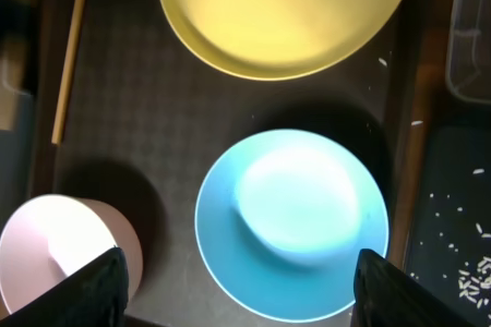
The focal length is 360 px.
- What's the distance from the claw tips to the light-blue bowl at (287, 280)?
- approx 174 mm
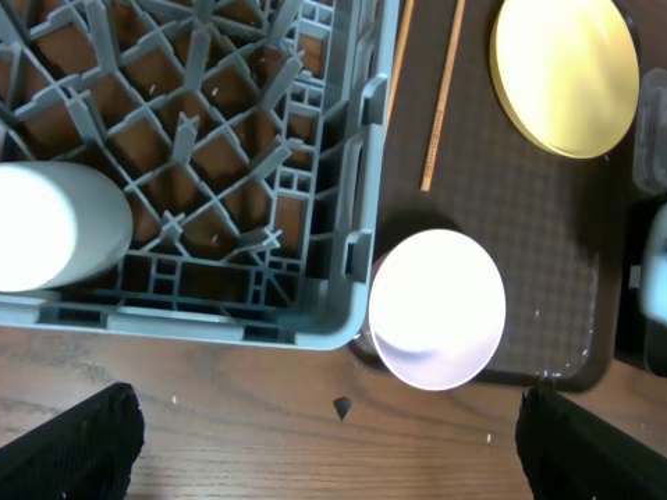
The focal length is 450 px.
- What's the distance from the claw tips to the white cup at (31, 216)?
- approx 171 mm
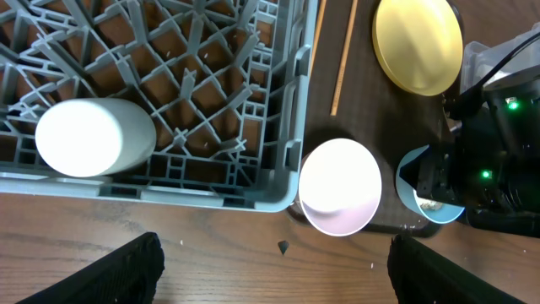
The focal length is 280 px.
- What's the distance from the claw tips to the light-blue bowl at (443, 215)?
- approx 396 mm
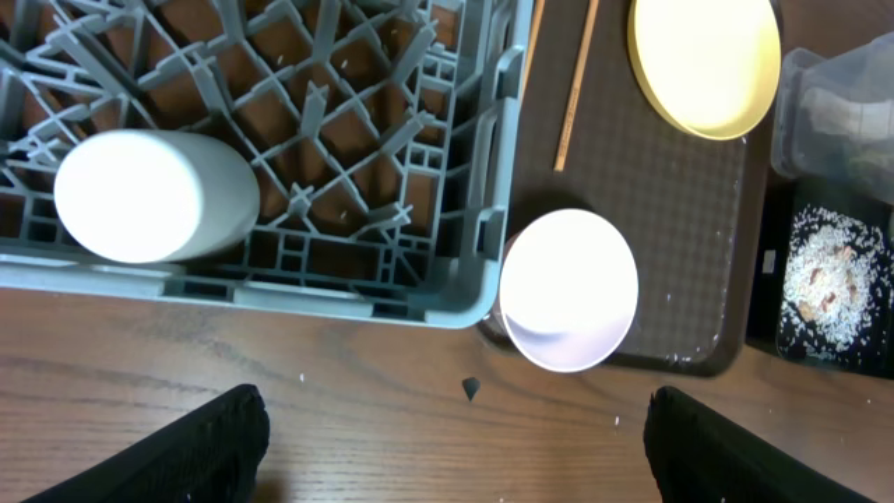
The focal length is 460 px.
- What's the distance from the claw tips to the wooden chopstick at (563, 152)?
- approx 324 mm
